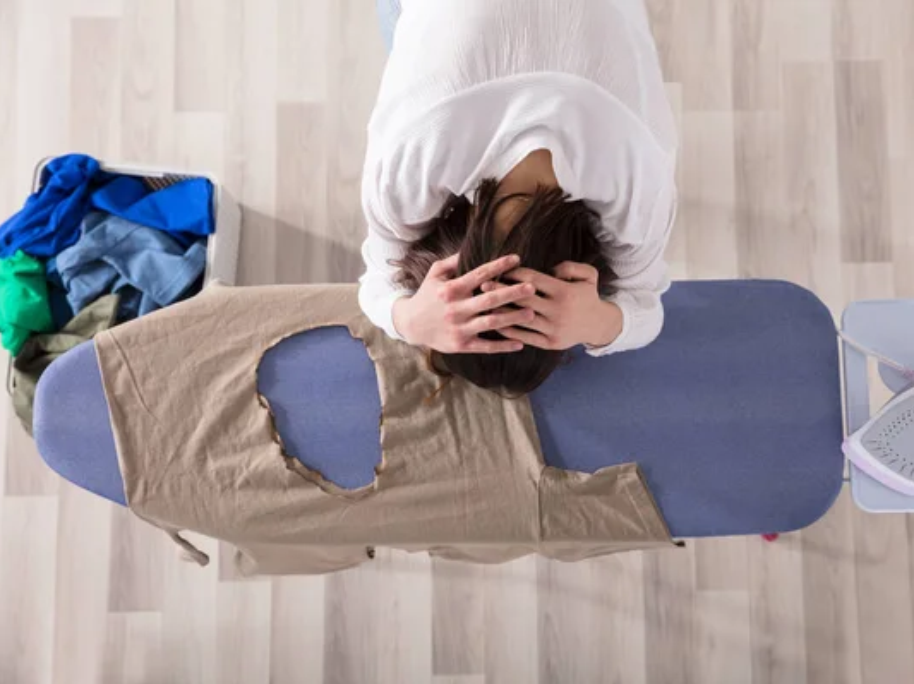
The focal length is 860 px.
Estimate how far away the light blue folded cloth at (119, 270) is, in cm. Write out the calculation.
Opposite edges: (47, 266), (205, 266)
Real size ≈ 30.6 cm
Size in the image = 205 - 47 = 158 px
Depth = focal length × real size / size in the image = 860 × 30.6 / 158 = 166.6 cm
